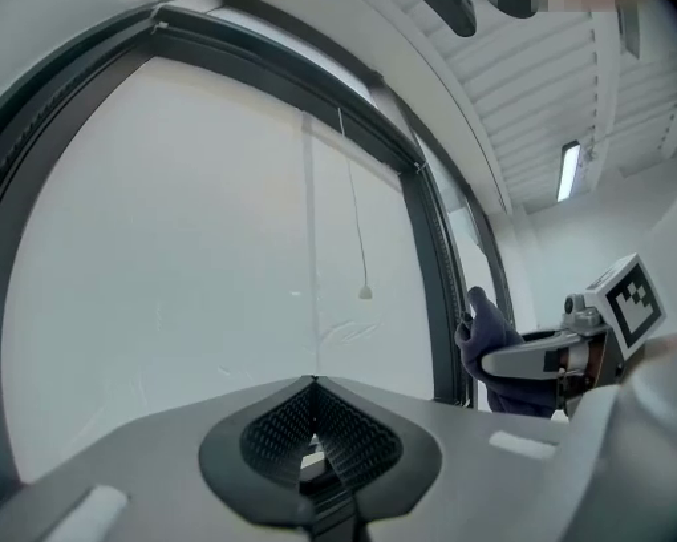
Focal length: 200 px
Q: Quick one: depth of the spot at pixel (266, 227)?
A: Roughly 0.265 metres
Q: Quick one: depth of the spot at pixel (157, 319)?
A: Roughly 0.146 metres
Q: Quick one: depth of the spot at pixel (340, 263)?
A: Roughly 0.343 metres
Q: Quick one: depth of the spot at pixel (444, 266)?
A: Roughly 0.542 metres
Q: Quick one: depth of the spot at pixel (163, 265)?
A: Roughly 0.165 metres
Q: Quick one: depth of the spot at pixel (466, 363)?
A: Roughly 0.176 metres
